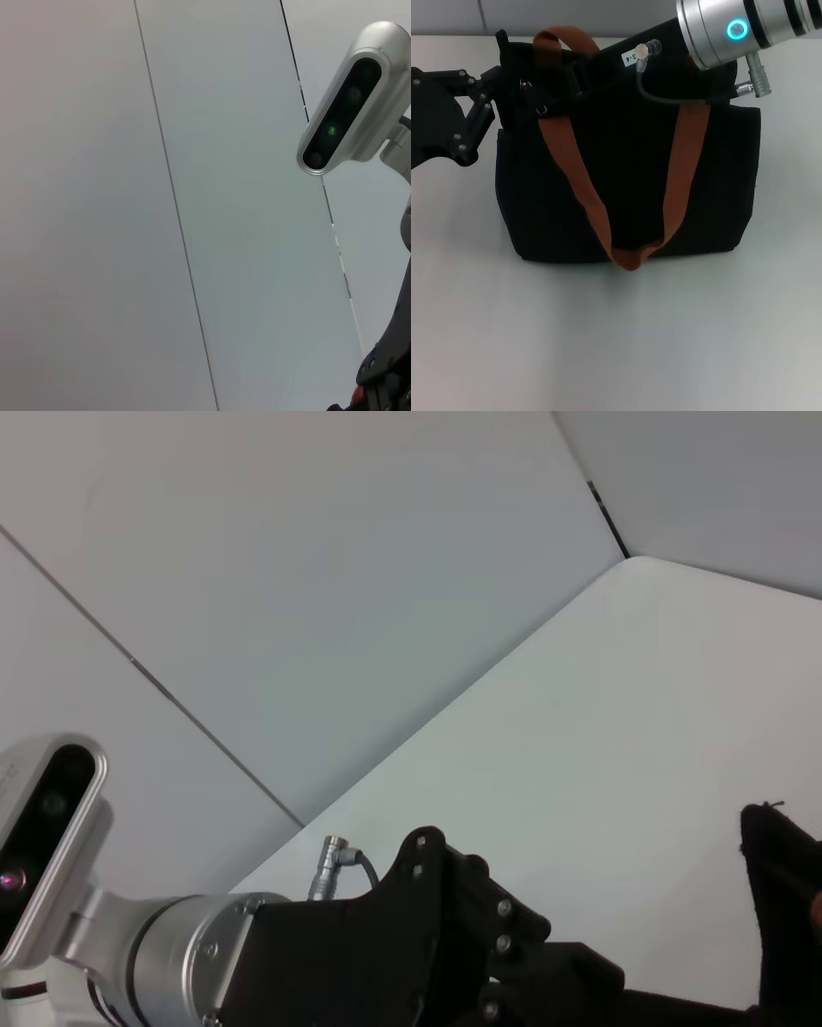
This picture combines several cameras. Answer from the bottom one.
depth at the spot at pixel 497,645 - 736 millimeters
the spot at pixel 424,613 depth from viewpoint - 695 millimeters
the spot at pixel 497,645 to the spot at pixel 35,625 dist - 390 millimeters
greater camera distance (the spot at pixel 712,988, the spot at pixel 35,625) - the spot at pixel 35,625
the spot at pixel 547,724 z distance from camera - 614 millimeters
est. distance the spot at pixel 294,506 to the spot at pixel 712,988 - 451 millimeters
